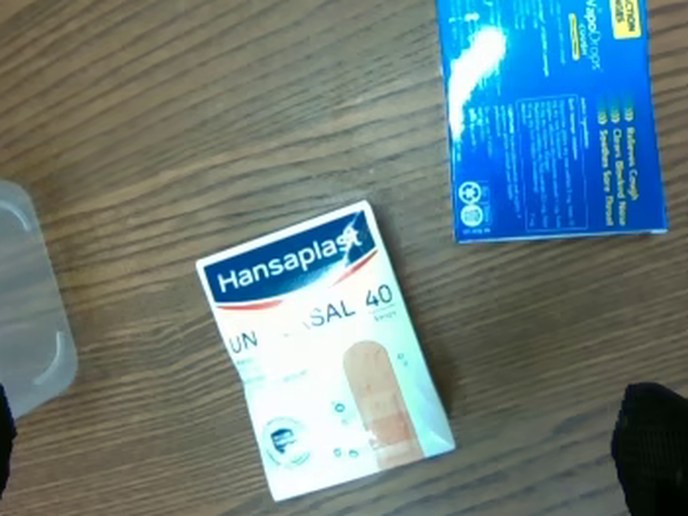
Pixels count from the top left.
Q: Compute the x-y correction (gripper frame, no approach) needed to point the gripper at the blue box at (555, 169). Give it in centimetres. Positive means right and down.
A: (10.0, 2.9)
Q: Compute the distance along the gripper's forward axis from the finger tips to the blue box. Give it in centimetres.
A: 16.4
